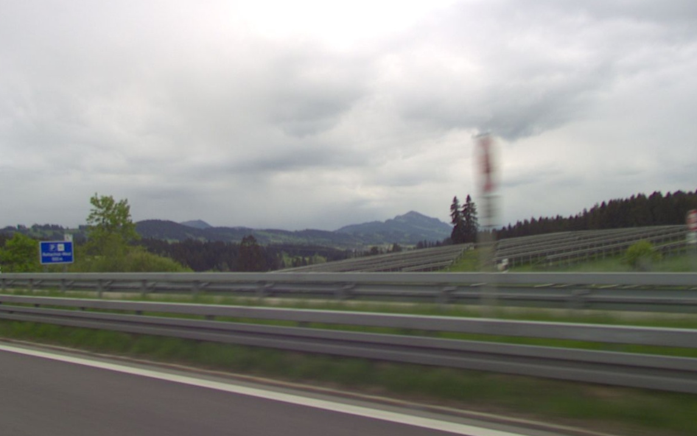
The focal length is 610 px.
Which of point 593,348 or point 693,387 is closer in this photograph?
point 693,387

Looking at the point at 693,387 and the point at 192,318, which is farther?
the point at 192,318

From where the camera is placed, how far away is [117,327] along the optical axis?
10.5 m

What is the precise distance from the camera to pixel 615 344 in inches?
252

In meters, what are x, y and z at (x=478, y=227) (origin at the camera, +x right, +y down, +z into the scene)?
(1.66, 0.13, 8.13)

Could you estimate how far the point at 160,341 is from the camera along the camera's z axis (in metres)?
9.69

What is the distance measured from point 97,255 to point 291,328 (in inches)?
2479

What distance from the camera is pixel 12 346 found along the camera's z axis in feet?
37.9

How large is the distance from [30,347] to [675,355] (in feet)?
36.0

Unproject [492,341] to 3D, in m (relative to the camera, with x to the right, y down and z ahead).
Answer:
(1.53, 1.29, 6.65)

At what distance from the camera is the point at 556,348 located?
6.22m

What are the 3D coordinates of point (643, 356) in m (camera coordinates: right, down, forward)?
(2.65, 1.23, 5.79)

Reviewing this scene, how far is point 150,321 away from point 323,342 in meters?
3.69

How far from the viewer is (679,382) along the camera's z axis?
5605mm

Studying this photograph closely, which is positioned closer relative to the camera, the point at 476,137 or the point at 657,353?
the point at 657,353

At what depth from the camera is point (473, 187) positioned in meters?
8.06

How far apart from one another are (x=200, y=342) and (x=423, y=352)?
4028 millimetres

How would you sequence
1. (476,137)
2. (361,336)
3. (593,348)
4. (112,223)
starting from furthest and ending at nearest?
(112,223), (476,137), (361,336), (593,348)

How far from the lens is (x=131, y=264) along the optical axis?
56479 mm

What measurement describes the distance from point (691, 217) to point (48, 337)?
21914 millimetres

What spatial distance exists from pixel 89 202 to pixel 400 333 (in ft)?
212

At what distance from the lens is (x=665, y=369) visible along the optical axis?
18.8ft

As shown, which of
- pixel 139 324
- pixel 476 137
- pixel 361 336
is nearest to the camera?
pixel 361 336
